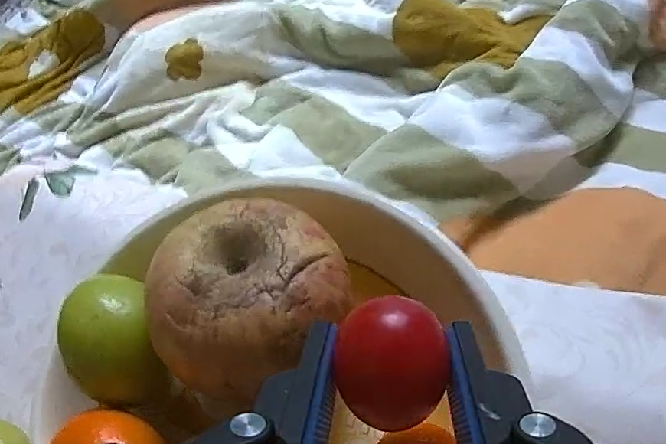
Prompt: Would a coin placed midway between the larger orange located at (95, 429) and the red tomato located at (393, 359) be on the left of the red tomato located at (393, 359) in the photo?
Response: yes

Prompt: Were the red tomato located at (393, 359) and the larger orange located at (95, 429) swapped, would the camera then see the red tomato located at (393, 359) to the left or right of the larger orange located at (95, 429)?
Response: left

